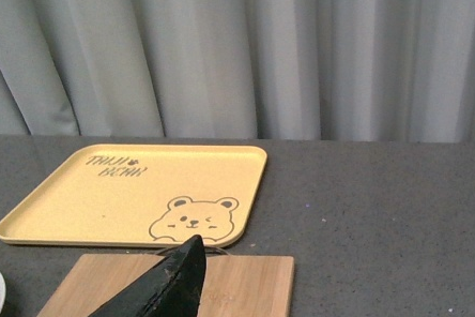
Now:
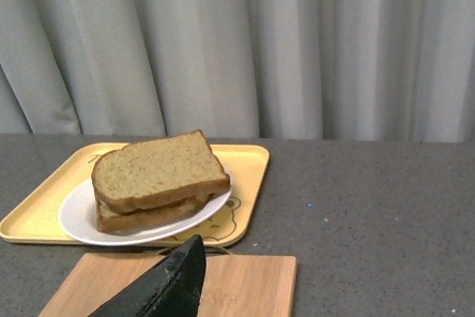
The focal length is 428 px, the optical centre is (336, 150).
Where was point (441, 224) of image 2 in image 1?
[438, 224]
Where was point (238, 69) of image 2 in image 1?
[235, 70]
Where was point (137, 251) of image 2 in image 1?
[135, 251]
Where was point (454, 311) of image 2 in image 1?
[451, 310]
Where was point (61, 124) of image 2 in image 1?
[59, 126]
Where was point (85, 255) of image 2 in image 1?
[83, 256]
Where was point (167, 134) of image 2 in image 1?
[165, 135]
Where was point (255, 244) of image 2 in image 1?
[252, 245]
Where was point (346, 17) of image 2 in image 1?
[343, 18]
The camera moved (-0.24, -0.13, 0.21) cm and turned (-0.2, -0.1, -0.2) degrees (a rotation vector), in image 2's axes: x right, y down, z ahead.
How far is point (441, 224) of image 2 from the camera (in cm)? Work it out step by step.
Match in image 1: (438, 224)
Lens distortion: small
Without the rotation = (438, 224) rotated by (0.2, 0.1, 0.2) degrees = (438, 223)
Parallax in x = 438 - 441 = -3 px, too small to triangulate
Depth: about 54.2 cm
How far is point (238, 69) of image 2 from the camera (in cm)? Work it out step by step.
Match in image 1: (235, 70)
Lens distortion: small
Without the rotation = (235, 70) rotated by (0.2, 0.1, 0.2) degrees = (236, 68)
Parallax in x = 236 - 238 = -2 px, too small to triangulate
Depth: about 68.4 cm
